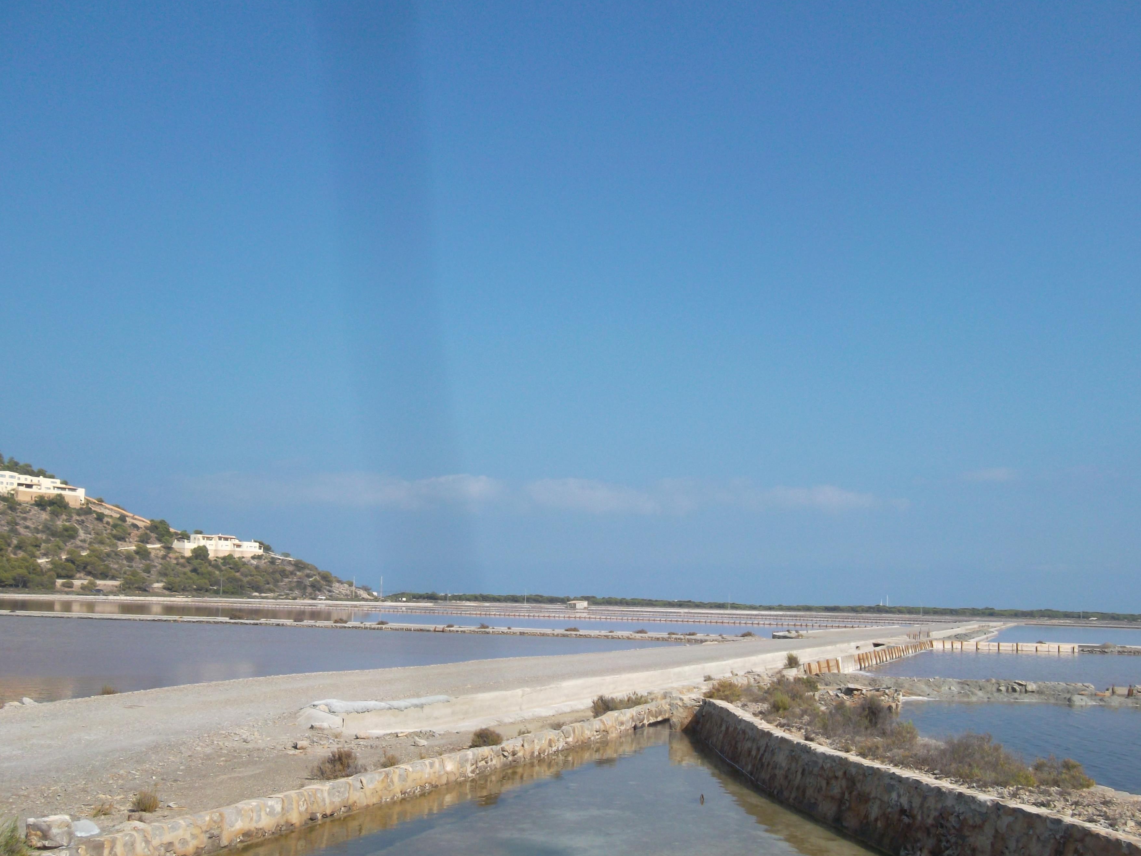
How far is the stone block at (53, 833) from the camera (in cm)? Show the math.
Opposite edges: (26, 832), (74, 832)
Physical span ≈ 39.2 cm
Span in pixels = 74 - 26 = 48 px
Focal length ≈ 840 px
Distance = focal length · physical span / span in pixels = 840 · 39.2 / 48 = 686.0 cm
